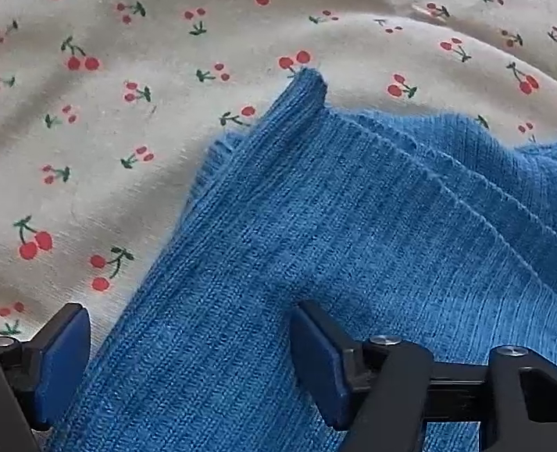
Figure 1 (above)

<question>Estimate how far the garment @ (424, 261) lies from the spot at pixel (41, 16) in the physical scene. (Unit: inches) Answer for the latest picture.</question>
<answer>distance from the spot at pixel (41, 16) to the garment @ (424, 261) is roughly 7.5 inches</answer>
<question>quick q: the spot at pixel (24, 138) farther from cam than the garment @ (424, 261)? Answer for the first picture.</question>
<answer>yes</answer>
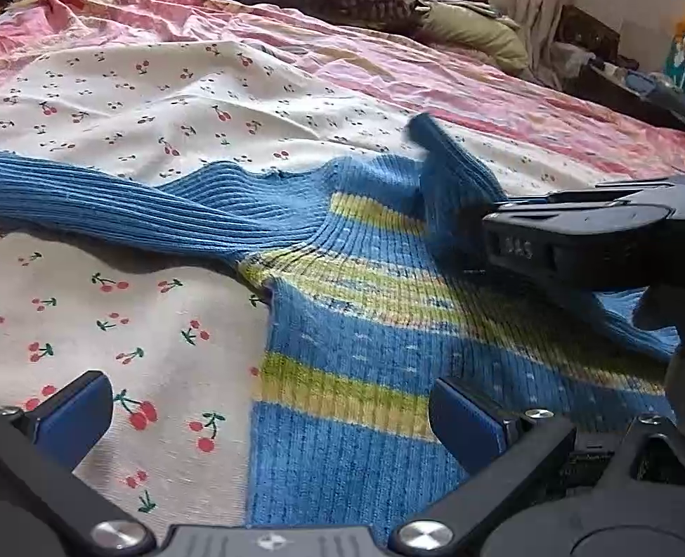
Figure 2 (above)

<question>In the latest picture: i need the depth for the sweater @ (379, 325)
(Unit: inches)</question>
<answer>By my estimate, the sweater @ (379, 325) is 9.6 inches from the camera.</answer>
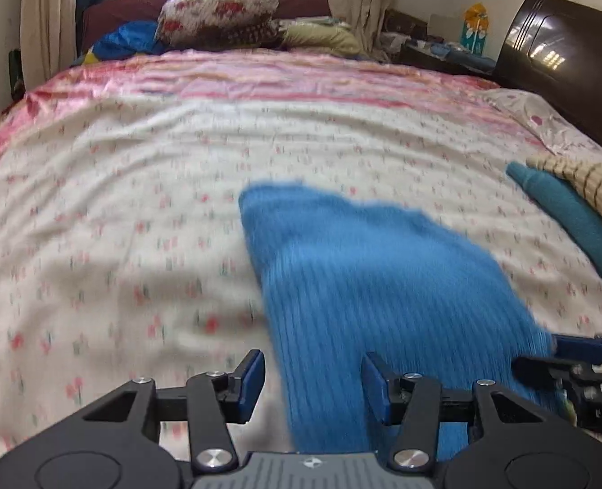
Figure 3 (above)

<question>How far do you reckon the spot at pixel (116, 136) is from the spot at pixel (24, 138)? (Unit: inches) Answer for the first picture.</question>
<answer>The straight-line distance between the spot at pixel (116, 136) and the spot at pixel (24, 138) is 1.5 inches.</answer>
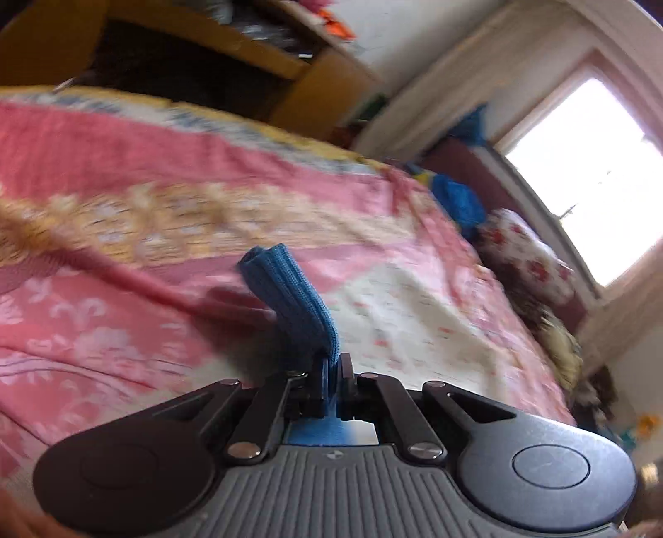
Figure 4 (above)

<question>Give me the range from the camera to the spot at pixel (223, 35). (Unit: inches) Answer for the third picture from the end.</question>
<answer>The depth at the spot at pixel (223, 35) is 29.6 inches.</answer>
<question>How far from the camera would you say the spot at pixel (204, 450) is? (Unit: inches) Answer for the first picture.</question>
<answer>The spot at pixel (204, 450) appears at a camera distance of 5.6 inches.</answer>
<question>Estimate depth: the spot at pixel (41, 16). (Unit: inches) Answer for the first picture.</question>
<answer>From where the picture was taken, the spot at pixel (41, 16) is about 9.2 inches away.</answer>
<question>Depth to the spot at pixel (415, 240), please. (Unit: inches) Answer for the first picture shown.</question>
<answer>Looking through the camera, the spot at pixel (415, 240) is about 7.0 inches away.</answer>
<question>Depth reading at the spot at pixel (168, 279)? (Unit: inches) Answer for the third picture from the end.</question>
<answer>By my estimate, the spot at pixel (168, 279) is 9.4 inches from the camera.</answer>
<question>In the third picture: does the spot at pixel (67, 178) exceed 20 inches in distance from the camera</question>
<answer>no</answer>
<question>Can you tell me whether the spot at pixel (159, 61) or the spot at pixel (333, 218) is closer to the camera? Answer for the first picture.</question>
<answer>Of the spot at pixel (159, 61) and the spot at pixel (333, 218), nearest the camera position is the spot at pixel (333, 218).</answer>
